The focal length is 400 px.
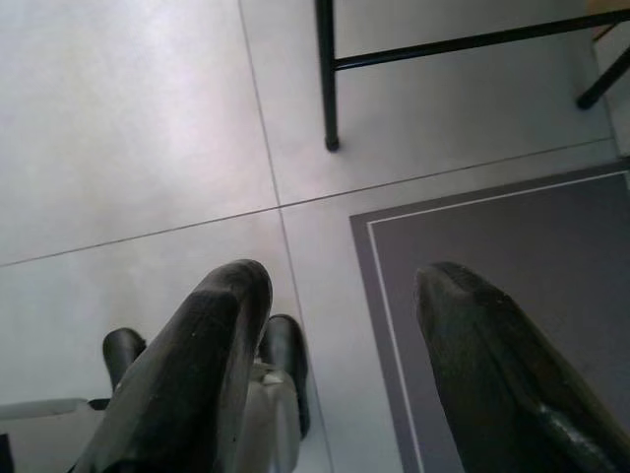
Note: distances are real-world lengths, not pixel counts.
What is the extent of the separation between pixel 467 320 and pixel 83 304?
0.720m

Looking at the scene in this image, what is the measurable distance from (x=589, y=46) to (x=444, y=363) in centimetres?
80.3

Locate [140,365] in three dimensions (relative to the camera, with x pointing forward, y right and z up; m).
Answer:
(0.062, -0.027, -0.021)

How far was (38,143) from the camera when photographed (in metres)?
0.677

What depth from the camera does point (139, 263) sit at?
2.147 feet

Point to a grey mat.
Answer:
(503, 256)

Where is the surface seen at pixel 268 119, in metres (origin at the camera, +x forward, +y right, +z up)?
(0.663, -0.078, 0.185)

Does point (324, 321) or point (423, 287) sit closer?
point (423, 287)

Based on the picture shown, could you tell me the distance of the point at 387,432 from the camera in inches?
24.70

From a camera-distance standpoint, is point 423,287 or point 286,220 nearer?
point 423,287

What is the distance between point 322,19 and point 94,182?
1.594ft

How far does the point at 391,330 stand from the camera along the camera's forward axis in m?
0.636

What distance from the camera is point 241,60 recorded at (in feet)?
2.202

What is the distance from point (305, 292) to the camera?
64.6cm

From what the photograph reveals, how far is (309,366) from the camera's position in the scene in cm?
63.8

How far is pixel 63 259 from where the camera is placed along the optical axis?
0.662m

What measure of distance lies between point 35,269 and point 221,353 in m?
0.753

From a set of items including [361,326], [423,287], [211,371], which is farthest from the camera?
[361,326]
